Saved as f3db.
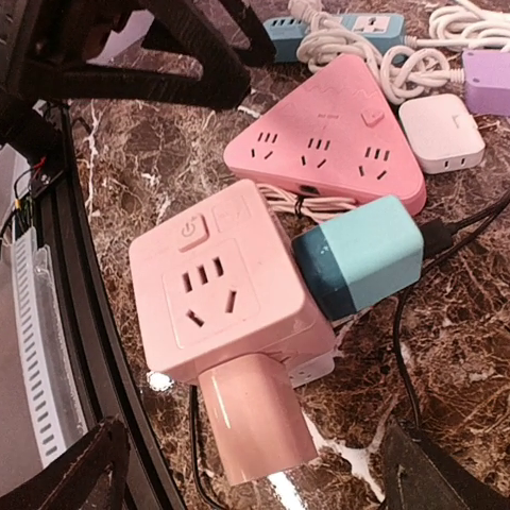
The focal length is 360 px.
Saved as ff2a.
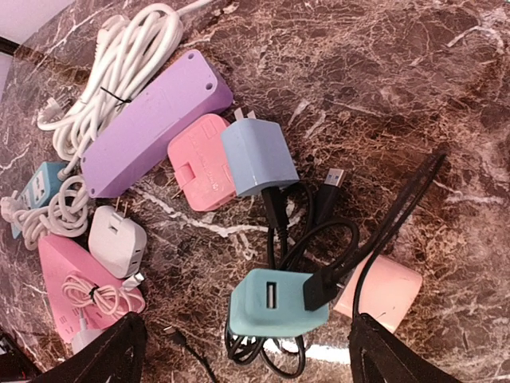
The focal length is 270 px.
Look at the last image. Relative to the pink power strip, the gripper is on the right.
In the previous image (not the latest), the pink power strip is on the right.
